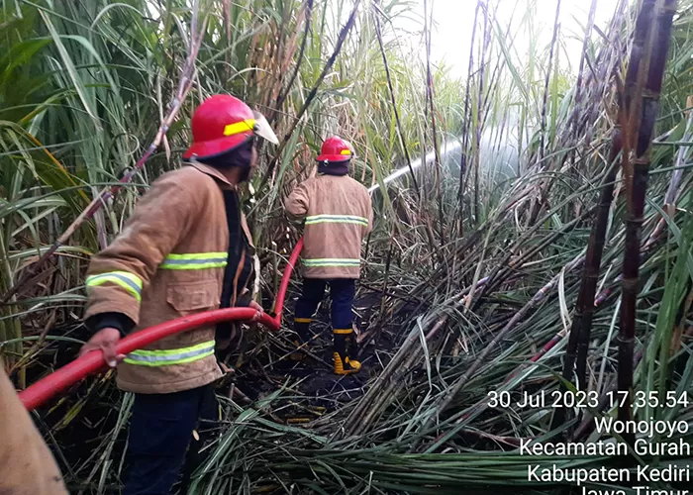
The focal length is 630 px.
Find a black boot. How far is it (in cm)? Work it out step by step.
Position in the image: (301, 337)
Opposite edges: (297, 360), (303, 318)
Size in pixels = sqrt((303 - 297)^2 + (360 - 318)^2) = 42 px
True size ≈ 30.8 cm
Depth = focal length * true size / size in pixels = 630 * 30.8 / 42 = 462.0 cm
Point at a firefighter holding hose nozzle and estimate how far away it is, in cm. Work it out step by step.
Position in the image: (331, 247)
Opposite edges: (335, 136), (335, 371)
Size in pixels = 371 - 136 = 235 px
True size ≈ 167.9 cm
Depth = focal length * true size / size in pixels = 630 * 167.9 / 235 = 450.1 cm
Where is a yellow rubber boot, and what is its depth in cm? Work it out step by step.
Position in the image: (342, 352)
Opposite edges: (341, 330), (346, 373)
Size in pixels = sqrt((346 - 341)^2 + (373 - 330)^2) = 43 px
True size ≈ 29.8 cm
Depth = focal length * true size / size in pixels = 630 * 29.8 / 43 = 436.6 cm
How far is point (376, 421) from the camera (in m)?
3.128
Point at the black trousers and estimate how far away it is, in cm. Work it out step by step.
Position in the image: (337, 296)
Opposite edges: (296, 301), (352, 300)
Size in pixels = sqrt((352 - 296)^2 + (301 - 300)^2) = 56 px
True size ≈ 40.6 cm
Depth = focal length * true size / size in pixels = 630 * 40.6 / 56 = 456.8 cm
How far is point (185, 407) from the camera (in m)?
2.664
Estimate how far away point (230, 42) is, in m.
3.170
